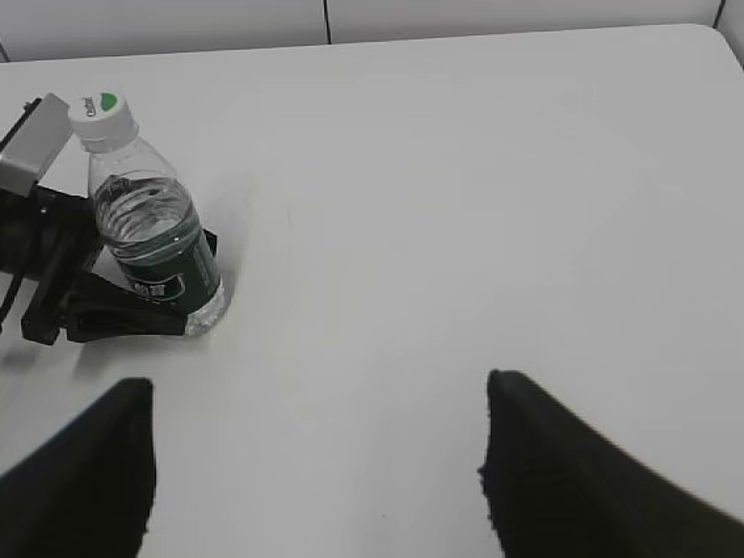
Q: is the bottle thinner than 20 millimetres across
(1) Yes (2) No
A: (2)
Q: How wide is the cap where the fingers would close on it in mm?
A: 30 millimetres
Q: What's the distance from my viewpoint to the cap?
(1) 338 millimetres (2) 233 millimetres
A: (1)
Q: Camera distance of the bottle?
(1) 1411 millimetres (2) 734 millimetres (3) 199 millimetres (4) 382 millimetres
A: (4)
